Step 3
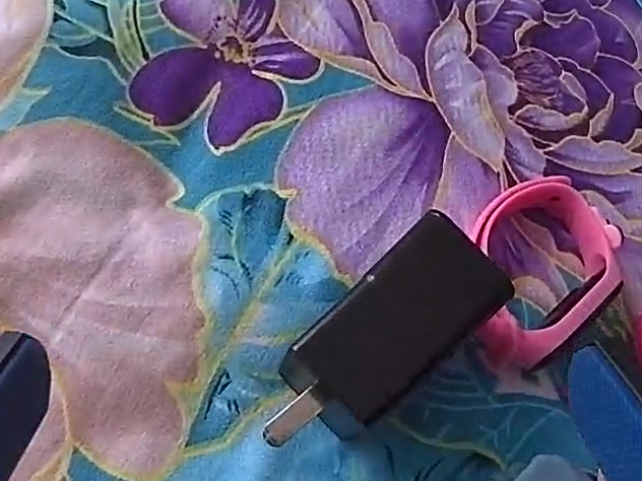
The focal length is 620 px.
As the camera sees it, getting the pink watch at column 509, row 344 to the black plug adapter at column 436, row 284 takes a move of 25 mm to the left, 22 mm up and 18 mm back.
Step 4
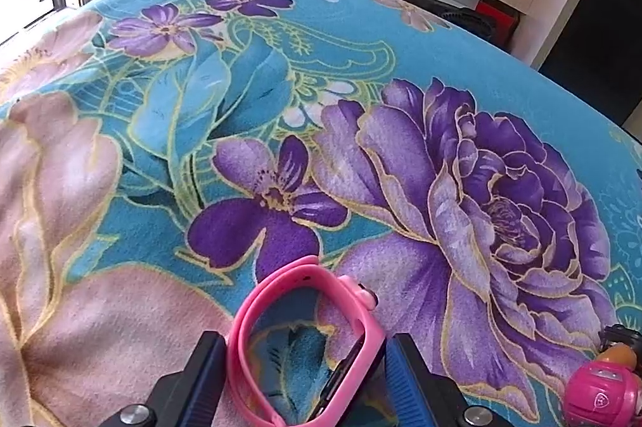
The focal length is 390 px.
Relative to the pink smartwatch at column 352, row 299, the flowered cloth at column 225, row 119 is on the left in the image.
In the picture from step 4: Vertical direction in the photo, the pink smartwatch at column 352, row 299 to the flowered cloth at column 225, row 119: up.
